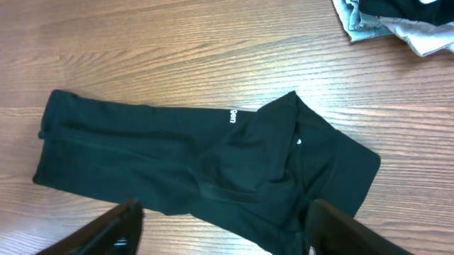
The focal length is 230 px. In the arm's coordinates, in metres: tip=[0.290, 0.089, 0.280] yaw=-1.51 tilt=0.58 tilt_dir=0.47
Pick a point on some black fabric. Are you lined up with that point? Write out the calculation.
Black fabric: at (234, 166)
Where the gripper would land: (269, 167)
Offset right in the picture ~ -0.052 m
Offset up in the picture ~ 0.000 m
Picture right, in the arm's axes = (cos(yaw), sin(yaw)) = (cos(-1.51), sin(-1.51)) = (0.061, -0.998)
Picture up, in the arm's axes = (-sin(yaw), cos(yaw)) = (0.998, 0.061)
Move = offset right * picture right + offset up * picture up = -0.052 * (0.061, -0.998) + 0.000 * (0.998, 0.061) = (-0.003, 0.052) m
New position = tip + move = (0.290, 0.089) + (-0.003, 0.052) = (0.287, 0.141) m
Length of the move = sqrt((-0.003)**2 + 0.052**2) = 0.052 m
Lined up (within 0.02 m)? 0.052 >= 0.02, so no
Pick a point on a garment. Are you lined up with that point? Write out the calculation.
Garment: at (429, 38)
Where the gripper would land: (269, 167)
Offset right in the picture ~ 0.199 m
Offset up in the picture ~ 0.165 m
Picture right, in the arm's axes = (cos(yaw), sin(yaw)) = (cos(-1.51), sin(-1.51)) = (0.061, -0.998)
Picture up, in the arm's axes = (-sin(yaw), cos(yaw)) = (0.998, 0.061)
Move = offset right * picture right + offset up * picture up = 0.199 * (0.061, -0.998) + 0.165 * (0.998, 0.061) = (0.177, -0.189) m
New position = tip + move = (0.290, 0.089) + (0.177, -0.189) = (0.467, -0.100) m
Length of the move = sqrt(0.177**2 + (-0.189)**2) = 0.259 m
Lined up (within 0.02 m)? 0.259 >= 0.02, so no
